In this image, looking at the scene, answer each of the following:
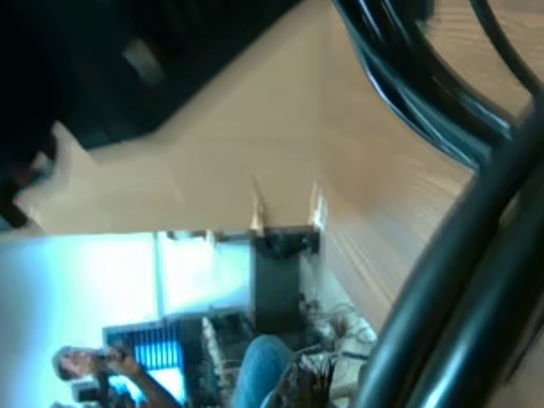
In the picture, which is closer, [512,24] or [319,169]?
[512,24]

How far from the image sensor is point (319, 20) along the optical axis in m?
0.89

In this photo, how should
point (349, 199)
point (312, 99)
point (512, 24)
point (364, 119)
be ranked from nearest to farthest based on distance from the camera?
1. point (512, 24)
2. point (364, 119)
3. point (349, 199)
4. point (312, 99)

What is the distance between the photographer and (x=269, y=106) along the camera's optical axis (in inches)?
36.09

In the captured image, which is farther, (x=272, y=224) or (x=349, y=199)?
(x=272, y=224)

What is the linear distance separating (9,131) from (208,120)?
787 millimetres

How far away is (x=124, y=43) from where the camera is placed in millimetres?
122

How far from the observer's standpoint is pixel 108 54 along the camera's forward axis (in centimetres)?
12.2

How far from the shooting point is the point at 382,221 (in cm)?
71.8

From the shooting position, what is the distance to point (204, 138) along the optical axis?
909mm

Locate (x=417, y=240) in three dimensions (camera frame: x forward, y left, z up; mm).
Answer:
(621, -160, -40)

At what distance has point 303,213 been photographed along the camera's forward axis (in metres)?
1.00

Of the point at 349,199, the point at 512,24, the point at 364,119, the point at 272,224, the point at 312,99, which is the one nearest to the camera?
the point at 512,24

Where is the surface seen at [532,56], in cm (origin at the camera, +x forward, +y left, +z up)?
(40.7, -19.4, 11.0)

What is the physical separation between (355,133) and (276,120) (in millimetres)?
173

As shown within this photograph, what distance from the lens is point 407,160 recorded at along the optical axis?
2.087ft

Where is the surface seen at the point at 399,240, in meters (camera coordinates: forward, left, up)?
(0.665, -0.150, -0.043)

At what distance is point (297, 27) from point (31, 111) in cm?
80.1

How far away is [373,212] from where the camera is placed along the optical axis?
0.74 m

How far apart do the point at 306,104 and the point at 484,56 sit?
0.48m

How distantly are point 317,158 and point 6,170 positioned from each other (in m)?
0.86

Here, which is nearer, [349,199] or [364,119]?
[364,119]

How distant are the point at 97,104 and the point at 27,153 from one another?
0.02 meters
